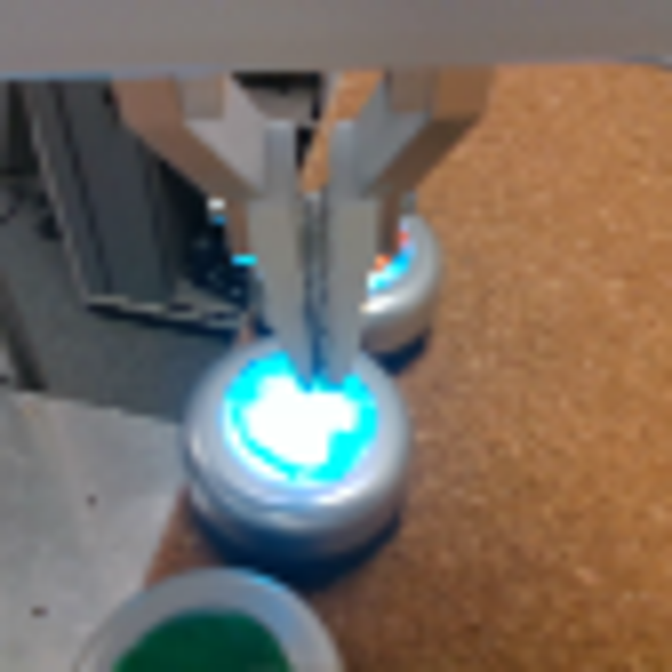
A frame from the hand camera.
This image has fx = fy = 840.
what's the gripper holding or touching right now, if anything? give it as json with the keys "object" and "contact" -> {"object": "round silver push light", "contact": "fingertips at or just above its top"}
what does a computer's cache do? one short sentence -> it keeps recently or often used data close by so it can be reached faster.
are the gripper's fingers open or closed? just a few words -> closed, or very nearly
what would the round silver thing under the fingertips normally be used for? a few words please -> giving off light
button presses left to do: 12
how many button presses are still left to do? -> there are 12 button presses left to do.
What is the true 3D distance from pixel (476, 548) to the blue led light at (300, 420), in cm? -> ~7.0 cm
